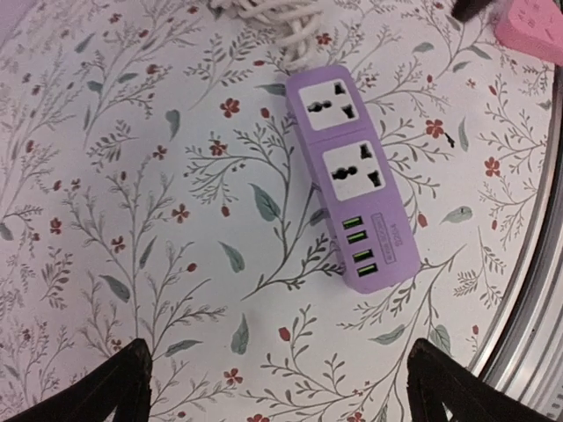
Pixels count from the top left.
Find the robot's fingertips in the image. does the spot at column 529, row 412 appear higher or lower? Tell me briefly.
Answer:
The spot at column 529, row 412 is lower in the image.
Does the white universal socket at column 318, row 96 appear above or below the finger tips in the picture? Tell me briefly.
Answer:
In the picture, the white universal socket at column 318, row 96 is above the finger tips.
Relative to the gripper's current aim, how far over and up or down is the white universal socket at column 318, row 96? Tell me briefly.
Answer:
Shift 27 millimeters right and 73 millimeters up.
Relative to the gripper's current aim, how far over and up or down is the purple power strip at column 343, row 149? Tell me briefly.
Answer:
Shift 42 millimeters right and 41 millimeters up.
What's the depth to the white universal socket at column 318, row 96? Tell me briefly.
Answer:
Approximately 197 millimeters.
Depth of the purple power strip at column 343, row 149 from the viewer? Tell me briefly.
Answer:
Close to 190 millimeters.
